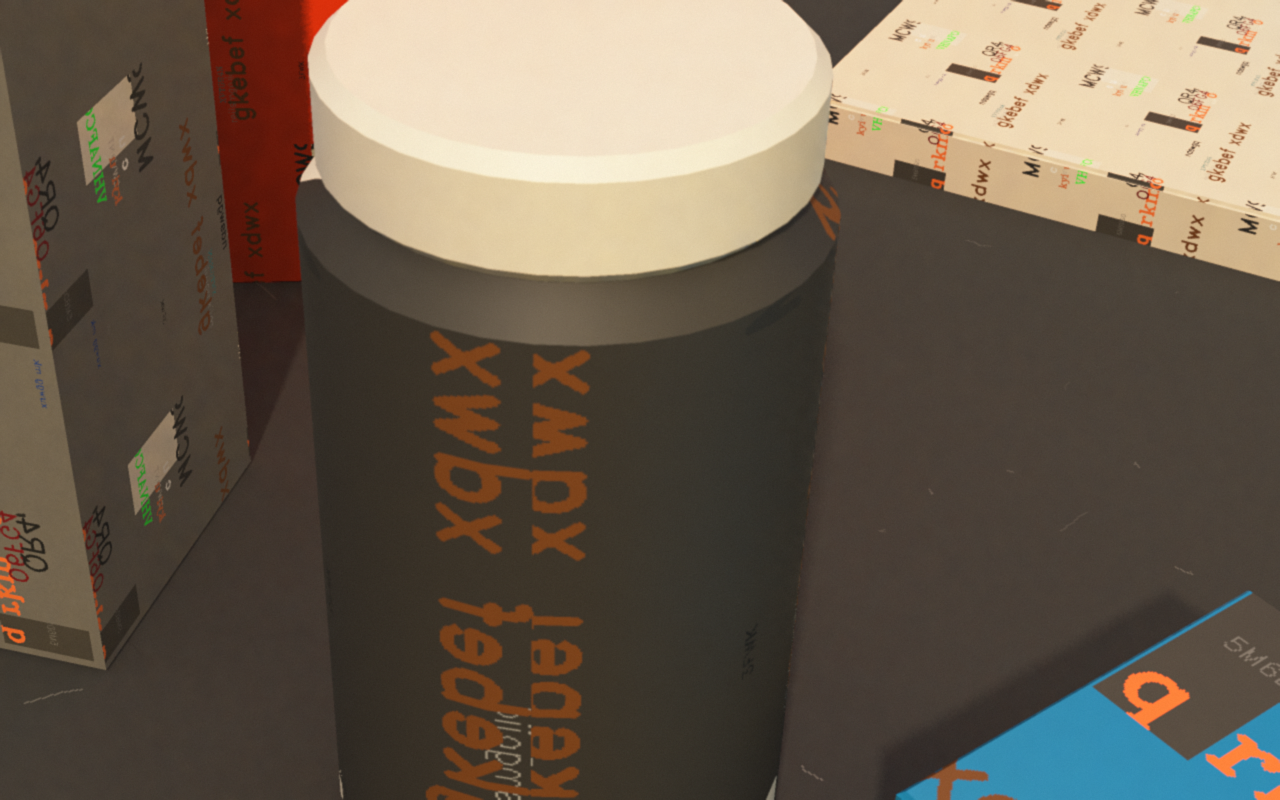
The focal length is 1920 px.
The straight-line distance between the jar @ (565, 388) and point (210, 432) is 15.8 centimeters.
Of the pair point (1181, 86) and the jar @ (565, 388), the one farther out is point (1181, 86).
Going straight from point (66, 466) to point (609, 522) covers 11.7 centimeters.
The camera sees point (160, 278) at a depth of 31.5 centimeters.
